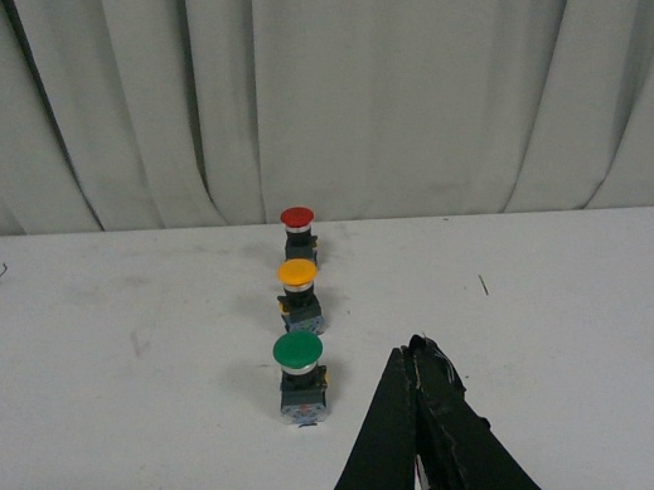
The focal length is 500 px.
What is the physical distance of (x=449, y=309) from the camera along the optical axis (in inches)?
20.98

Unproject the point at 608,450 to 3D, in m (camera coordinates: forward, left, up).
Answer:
(0.381, -0.220, -0.161)

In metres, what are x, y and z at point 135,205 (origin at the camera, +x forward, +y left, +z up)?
(0.677, 0.254, 0.052)

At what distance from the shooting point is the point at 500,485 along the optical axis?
64mm

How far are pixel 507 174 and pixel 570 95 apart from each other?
12.3 centimetres

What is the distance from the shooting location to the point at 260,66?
0.553 meters

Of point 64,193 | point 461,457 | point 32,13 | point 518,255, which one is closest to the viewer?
point 461,457

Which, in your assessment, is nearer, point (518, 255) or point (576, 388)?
point (576, 388)

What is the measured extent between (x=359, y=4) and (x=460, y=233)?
1.017 feet

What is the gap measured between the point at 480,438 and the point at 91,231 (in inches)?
28.51

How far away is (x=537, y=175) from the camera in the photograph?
2.126 ft

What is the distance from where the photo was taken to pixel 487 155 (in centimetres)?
63.3

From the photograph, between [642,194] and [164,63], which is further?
[642,194]

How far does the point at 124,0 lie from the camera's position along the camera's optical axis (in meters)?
0.513

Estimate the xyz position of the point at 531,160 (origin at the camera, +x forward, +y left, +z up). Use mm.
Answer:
(633, -262, 109)

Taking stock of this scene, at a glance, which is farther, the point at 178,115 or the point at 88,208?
the point at 88,208

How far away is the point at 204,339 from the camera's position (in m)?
0.513

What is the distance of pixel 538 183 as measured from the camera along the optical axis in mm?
658

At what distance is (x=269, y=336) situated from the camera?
0.511 metres

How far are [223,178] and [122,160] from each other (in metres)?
0.125

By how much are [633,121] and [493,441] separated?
0.657 m

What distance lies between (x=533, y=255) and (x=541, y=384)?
0.215 metres

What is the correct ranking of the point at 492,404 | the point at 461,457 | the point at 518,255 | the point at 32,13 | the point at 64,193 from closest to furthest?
1. the point at 461,457
2. the point at 492,404
3. the point at 32,13
4. the point at 518,255
5. the point at 64,193
